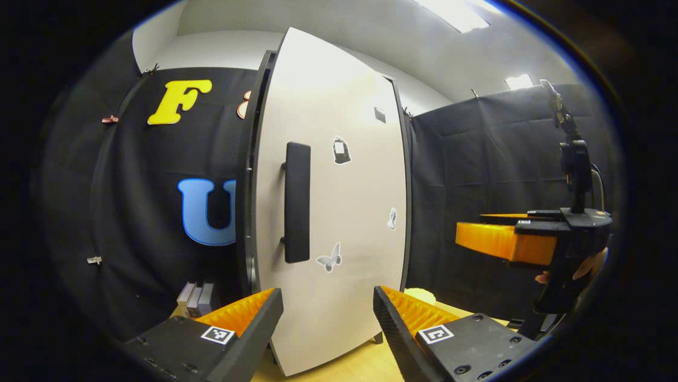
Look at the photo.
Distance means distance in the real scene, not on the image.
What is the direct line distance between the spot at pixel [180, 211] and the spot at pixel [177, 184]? Estimated: 127 millimeters.
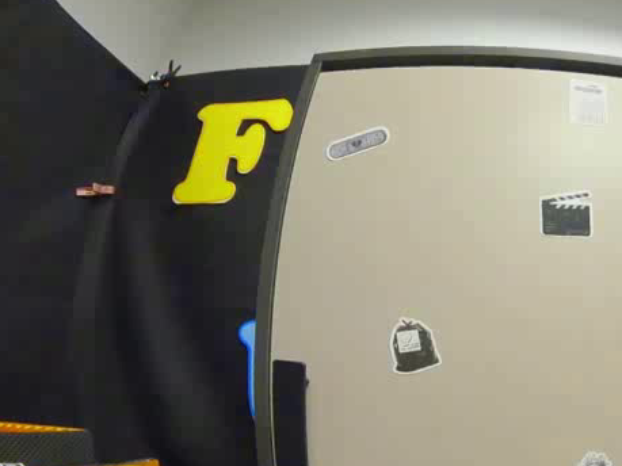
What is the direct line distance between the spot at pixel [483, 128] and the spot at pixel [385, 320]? Estimated: 207 millimeters.
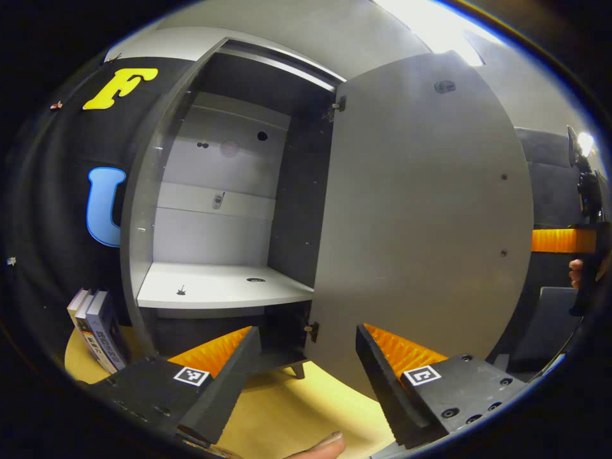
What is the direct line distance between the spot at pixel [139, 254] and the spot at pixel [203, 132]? Estimated: 450 millimeters.
